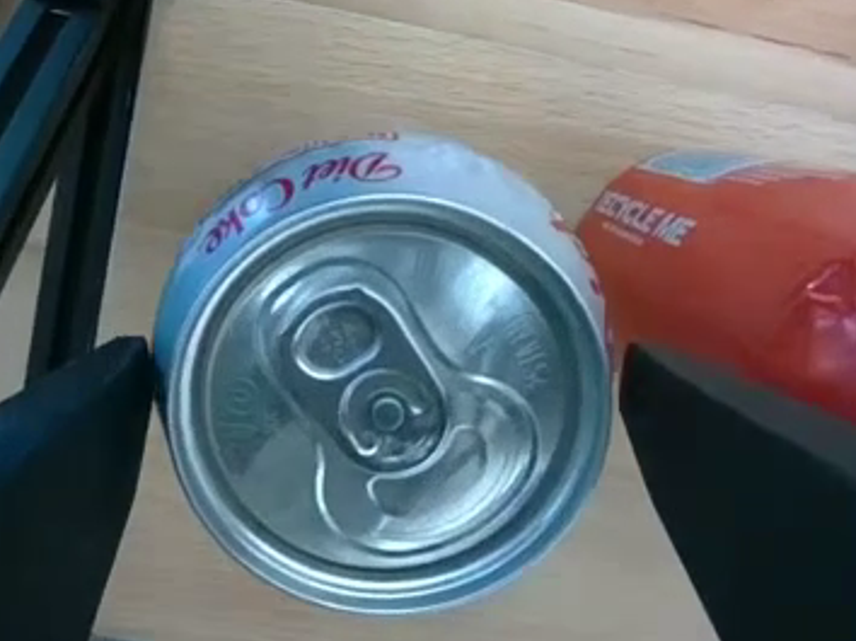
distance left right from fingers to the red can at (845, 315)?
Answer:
Best guess: 6.2 cm to the right.
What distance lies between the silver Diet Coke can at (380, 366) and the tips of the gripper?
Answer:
Around 1.2 cm to the silver Diet Coke can at (380, 366).
